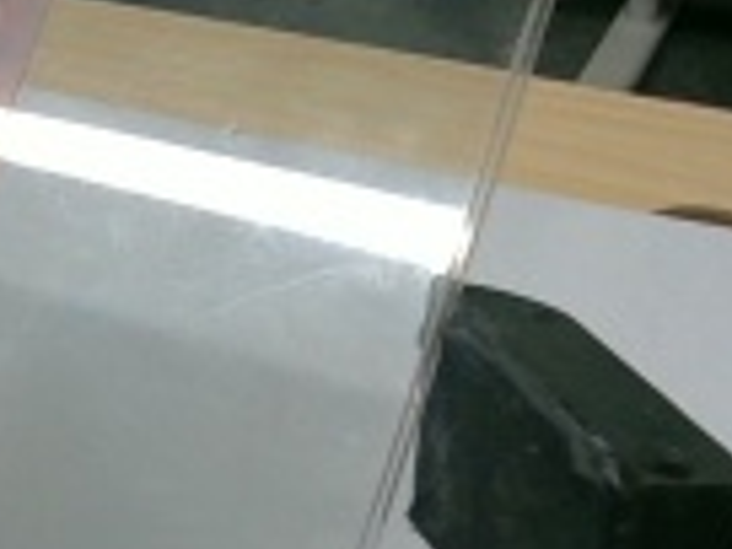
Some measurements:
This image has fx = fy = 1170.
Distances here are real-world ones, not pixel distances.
<question>What distance separates point (691, 357) from point (196, 78)?</question>
<answer>About 8.5 inches</answer>
<question>Checking: how far is point (239, 67) from my camera right now?</question>
<answer>About 5.3 inches</answer>
<question>Pick the farther one: point (196, 78) or point (589, 148).</question>
<answer>Point (589, 148)</answer>
